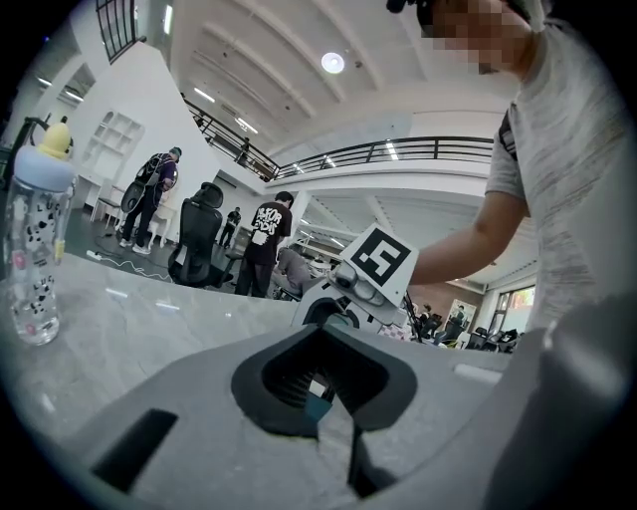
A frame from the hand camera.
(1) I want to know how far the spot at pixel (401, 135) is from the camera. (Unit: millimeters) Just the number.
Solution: 4170
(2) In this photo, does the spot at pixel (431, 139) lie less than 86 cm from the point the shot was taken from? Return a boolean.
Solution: false
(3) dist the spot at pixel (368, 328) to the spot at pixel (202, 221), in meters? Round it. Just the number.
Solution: 1.32
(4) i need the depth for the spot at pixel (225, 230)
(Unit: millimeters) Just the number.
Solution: 4926
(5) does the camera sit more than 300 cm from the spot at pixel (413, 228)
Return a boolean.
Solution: true
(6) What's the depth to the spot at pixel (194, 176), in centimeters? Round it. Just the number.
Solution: 240
